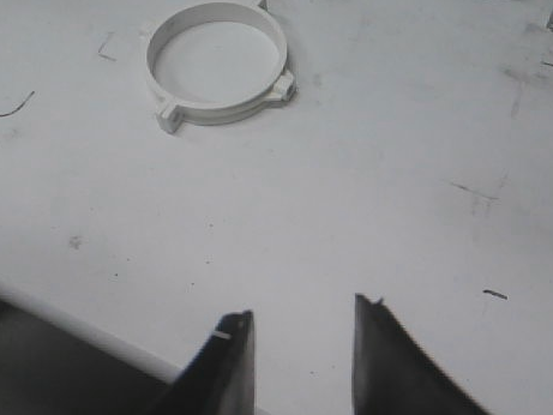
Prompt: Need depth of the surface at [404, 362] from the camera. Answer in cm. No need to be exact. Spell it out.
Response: nine centimetres

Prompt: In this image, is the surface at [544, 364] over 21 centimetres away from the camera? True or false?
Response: true

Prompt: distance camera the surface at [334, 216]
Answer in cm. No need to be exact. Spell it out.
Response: forty-three centimetres

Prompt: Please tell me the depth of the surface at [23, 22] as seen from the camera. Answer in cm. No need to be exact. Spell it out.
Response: fifty-four centimetres

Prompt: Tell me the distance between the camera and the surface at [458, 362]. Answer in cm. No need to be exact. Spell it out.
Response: thirty-seven centimetres

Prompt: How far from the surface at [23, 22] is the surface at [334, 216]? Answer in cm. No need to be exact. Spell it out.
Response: thirty-four centimetres

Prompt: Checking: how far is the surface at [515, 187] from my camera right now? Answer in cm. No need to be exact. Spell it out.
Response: forty-three centimetres

